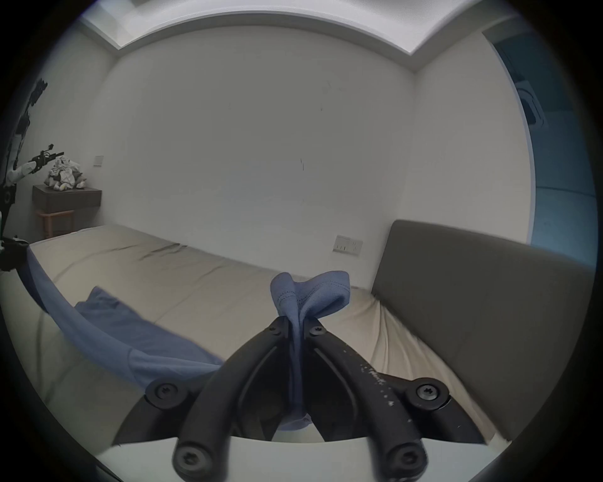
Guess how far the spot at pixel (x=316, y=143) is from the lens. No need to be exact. 36 in
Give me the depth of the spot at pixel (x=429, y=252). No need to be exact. 26 in
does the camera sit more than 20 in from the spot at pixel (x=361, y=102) yes
